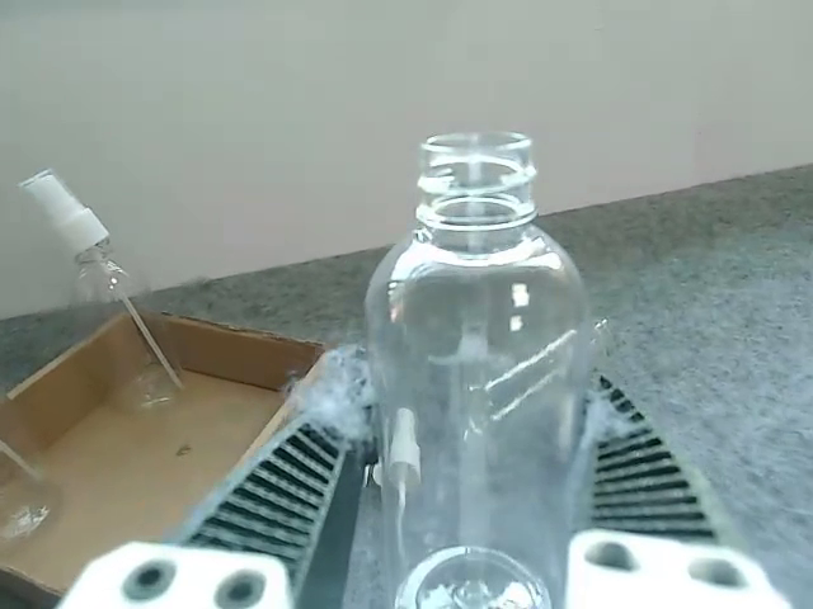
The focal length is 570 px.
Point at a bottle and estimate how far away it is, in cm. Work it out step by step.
Location: (106, 291)
Opposite edges: (44, 172), (159, 402)
Apparent size = √((159 − 44)² + (402 − 172)²) = 257 px
True size ≈ 14.4 cm
Depth = focal length × true size / apparent size = 570 × 14.4 / 257 = 31.9 cm
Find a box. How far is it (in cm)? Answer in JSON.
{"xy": [131, 470], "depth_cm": 30.4}
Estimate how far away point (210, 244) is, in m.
0.457
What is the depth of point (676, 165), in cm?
53.7
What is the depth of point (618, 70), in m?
0.474
